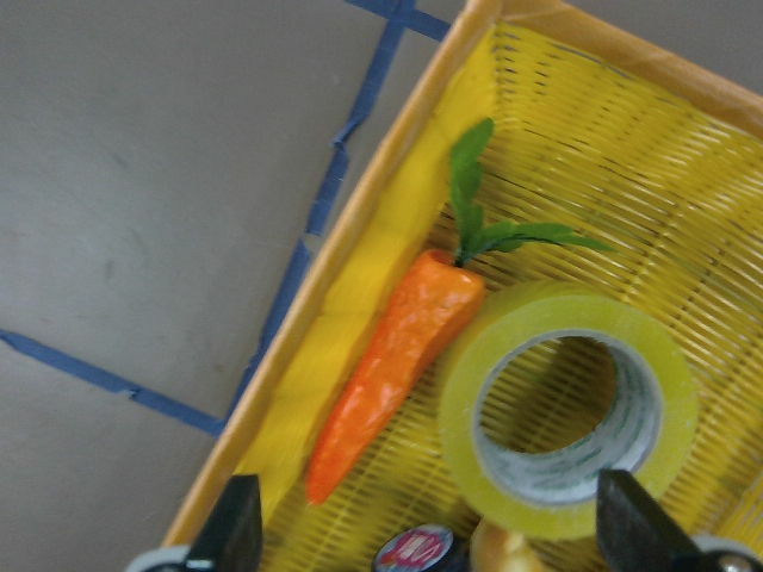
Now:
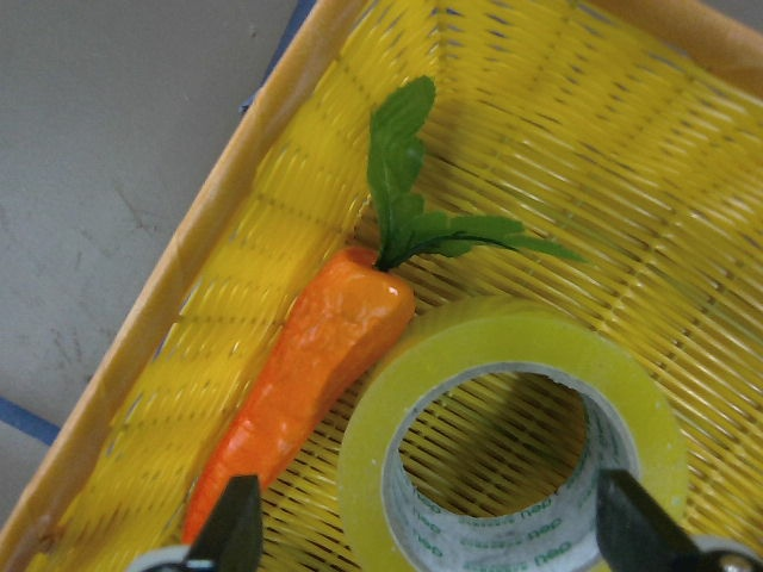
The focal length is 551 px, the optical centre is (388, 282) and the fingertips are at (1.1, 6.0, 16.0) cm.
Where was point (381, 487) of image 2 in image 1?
[472, 429]
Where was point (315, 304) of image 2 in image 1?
[412, 296]
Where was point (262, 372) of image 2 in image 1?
[369, 350]
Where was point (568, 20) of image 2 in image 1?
[599, 77]
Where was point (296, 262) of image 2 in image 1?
[390, 266]
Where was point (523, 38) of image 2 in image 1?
[563, 87]
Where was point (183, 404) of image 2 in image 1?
[313, 380]
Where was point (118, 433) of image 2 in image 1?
[275, 403]
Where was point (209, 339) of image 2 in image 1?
[333, 329]
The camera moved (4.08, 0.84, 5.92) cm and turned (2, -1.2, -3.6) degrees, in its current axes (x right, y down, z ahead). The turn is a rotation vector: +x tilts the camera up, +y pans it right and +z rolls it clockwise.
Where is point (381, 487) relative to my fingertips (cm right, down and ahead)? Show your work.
In image 1: (472, 429)
Lens distortion: small
Corrected for the turn = (472, 429) rotated by (-2, 1.2, 3.6) degrees = (475, 456)
Shift in x = 475 - 381 = 94 px
Pixels from centre = 475 - 388 = 87 px
Depth = (focal length * move right - pixels from centre * move ahead) / shift = (551 * 4.08 - 87 * 5.92) / 94 = (2248.08 - 515.04) / 94 = 1733.04 / 94 = 18.4 cm
Right of the camera = (x - centre x) * depth / focal length = (381 - 388) * 18.4 / 551 = -0.2 cm
Down from the camera = (y - centre y) * depth / focal length = (487 - 282) * 18.4 / 551 = 6.8 cm
Offset = (right, down, depth) - fingertips = (-0.2, 6.8, 18.4) - (1.1, 6.0, 16.0) = (-1.3, 0.8, 2.4) cm
Between the fingers? no
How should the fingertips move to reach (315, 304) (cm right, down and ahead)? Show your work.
In image 1: (412, 296)
Lens distortion: small
Corrected for the turn = (412, 296) rotated by (-2, 1.2, 3.6) degrees = (422, 317)
Shift in x = 422 - 315 = 107 px
Pixels from centre = 422 - 388 = 34 px
Depth = (focal length * move right - pixels from centre * move ahead) / shift = (551 * 4.08 - 34 * 5.92) / 107 = (2248.08 - 201.28) / 107 = 2046.8 / 107 = 19.1 cm
Right of the camera = (x - centre x) * depth / focal length = (315 - 388) * 19.1 / 551 = -2.5 cm
Down from the camera = (y - centre y) * depth / focal length = (304 - 282) * 19.1 / 551 = 0.8 cm
Offset = (right, down, depth) - fingertips = (-2.5, 0.8, 19.1) - (1.1, 6.0, 16.0) = (-3.6, -5.2, 3.1) cm
Between the fingers? no
